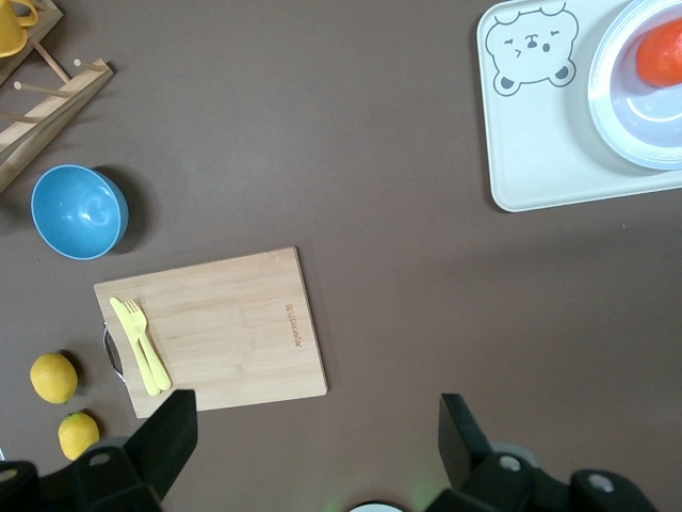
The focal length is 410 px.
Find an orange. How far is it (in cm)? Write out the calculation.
Position in the image: (663, 54)
Edges: (659, 26), (659, 86)
Size in pixels = 86 − 26 = 60 px
True size ≈ 6.8 cm
Distance = focal length × true size / size in pixels = 410 × 6.8 / 60 = 46.5 cm
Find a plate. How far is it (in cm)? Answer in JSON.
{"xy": [629, 123], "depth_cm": 54.0}
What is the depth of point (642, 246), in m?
0.57
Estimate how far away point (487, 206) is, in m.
0.58
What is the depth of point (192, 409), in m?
0.15
